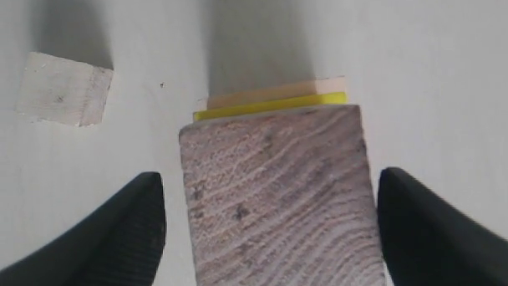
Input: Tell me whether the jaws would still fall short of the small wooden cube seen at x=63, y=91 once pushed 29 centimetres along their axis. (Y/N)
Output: N
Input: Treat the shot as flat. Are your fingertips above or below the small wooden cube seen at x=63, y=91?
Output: below
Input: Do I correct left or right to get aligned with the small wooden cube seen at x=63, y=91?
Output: left
